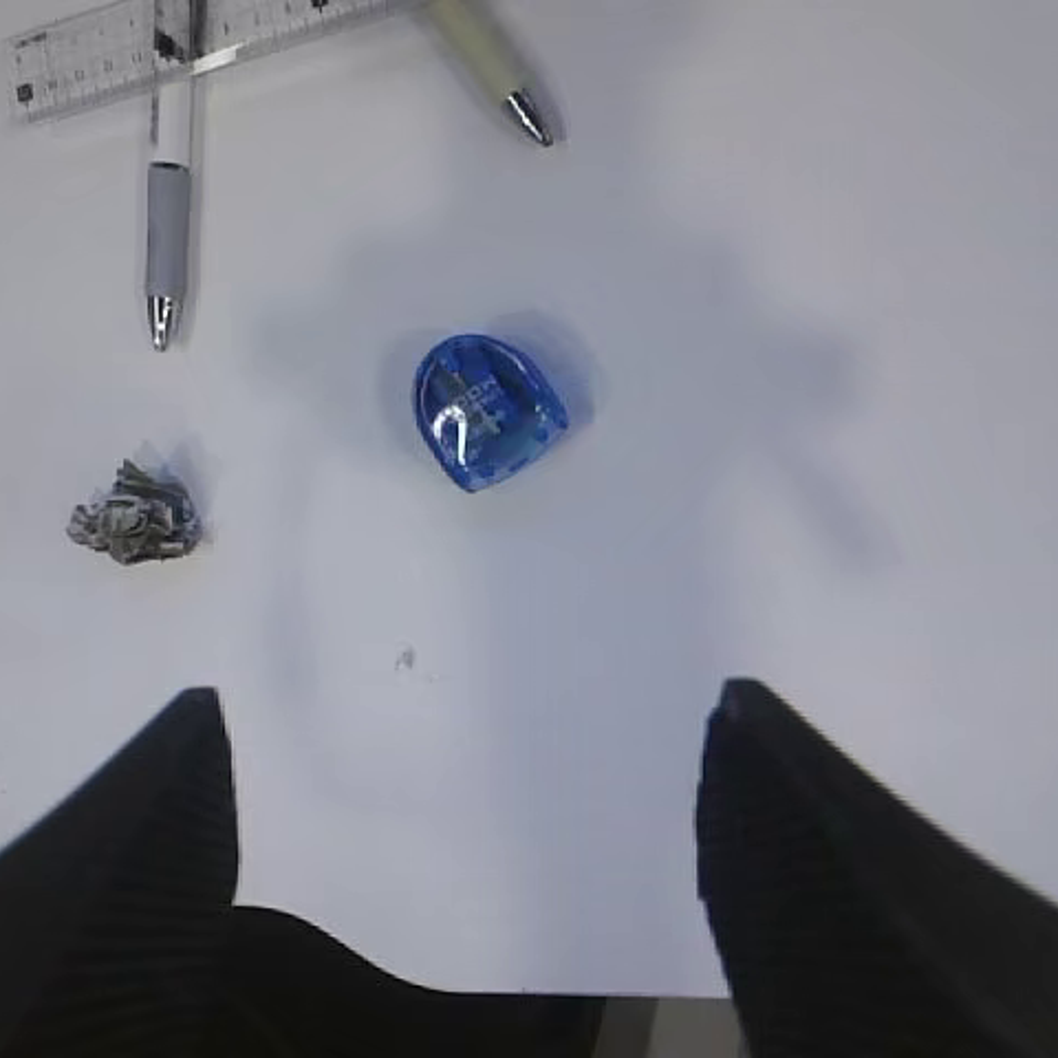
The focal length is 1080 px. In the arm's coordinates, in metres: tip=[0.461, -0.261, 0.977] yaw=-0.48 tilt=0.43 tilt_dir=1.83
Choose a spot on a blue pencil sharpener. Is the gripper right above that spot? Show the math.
Blue pencil sharpener: at (492, 413)
Spot straight below the gripper: (643, 508)
Gap right in the picture ≈ -0.039 m
Gap up in the picture ≈ 0.026 m
Picture right, in the arm's axes = (cos(yaw), sin(yaw)) = (cos(-0.48), sin(-0.48)) = (0.887, -0.462)
Picture up, in the arm's axes = (-sin(yaw), cos(yaw)) = (0.462, 0.887)
Move = gap right * picture right + gap up * picture up = -0.039 * (0.887, -0.462) + 0.026 * (0.462, 0.887) = (-0.023, 0.041) m
Goal = tip + move = (0.461, -0.261) + (-0.023, 0.041) = (0.438, -0.220) m
Distance to move = sqrt((-0.023)^2 + 0.041^2) = 0.047 m
Lined up (within 0.02 m)? 0.047 >= 0.02, so no
